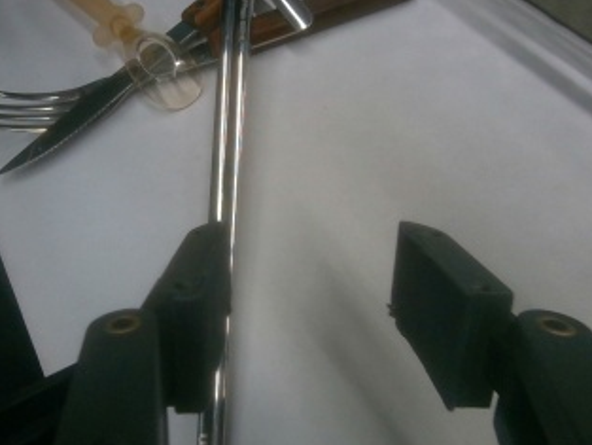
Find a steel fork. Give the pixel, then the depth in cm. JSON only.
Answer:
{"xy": [17, 99], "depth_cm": 18.0}

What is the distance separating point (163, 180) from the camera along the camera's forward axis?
0.17 metres

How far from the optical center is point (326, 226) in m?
0.15

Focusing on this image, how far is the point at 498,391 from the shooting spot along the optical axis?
70mm

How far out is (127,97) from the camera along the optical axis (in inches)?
7.25

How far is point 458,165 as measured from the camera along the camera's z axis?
0.16 meters

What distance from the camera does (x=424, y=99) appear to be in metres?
0.17

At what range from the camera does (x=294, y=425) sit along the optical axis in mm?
128

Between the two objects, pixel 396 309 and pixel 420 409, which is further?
pixel 420 409

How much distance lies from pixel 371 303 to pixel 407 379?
0.085 feet

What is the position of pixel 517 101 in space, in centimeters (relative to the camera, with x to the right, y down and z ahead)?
(8.8, -4.8, 16.7)

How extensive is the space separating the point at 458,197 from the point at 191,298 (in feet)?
0.38

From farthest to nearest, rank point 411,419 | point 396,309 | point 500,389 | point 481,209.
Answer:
point 481,209 > point 411,419 > point 396,309 > point 500,389

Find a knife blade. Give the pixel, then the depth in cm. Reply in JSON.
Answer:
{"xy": [65, 127], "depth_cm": 17.3}

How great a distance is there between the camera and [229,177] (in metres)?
0.16

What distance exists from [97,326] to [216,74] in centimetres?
14.7

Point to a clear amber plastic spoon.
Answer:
(150, 63)

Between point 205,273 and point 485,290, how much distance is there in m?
0.05

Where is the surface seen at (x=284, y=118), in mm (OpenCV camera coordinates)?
(-5, -44, 173)

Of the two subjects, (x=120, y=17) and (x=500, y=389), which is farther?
(x=120, y=17)
